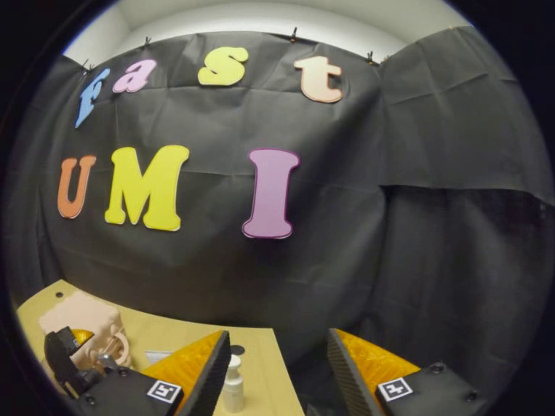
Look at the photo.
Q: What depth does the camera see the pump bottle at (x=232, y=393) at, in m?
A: Its depth is about 0.299 m.
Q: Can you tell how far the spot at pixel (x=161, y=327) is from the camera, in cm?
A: About 63.1 cm from the camera.
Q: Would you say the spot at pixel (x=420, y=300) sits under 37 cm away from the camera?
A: No.
